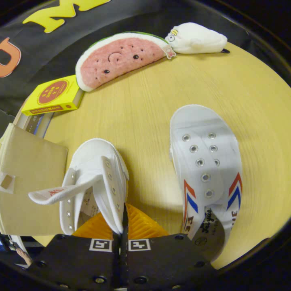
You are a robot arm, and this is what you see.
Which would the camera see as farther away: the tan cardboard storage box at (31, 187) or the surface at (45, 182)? surface at (45, 182)
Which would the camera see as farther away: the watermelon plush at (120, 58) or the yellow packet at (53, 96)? yellow packet
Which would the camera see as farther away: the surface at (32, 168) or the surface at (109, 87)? surface at (109, 87)
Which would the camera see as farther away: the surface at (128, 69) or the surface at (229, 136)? surface at (128, 69)
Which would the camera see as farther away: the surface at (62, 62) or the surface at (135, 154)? surface at (62, 62)
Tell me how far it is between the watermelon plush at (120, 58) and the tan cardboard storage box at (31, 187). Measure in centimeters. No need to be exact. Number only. 39
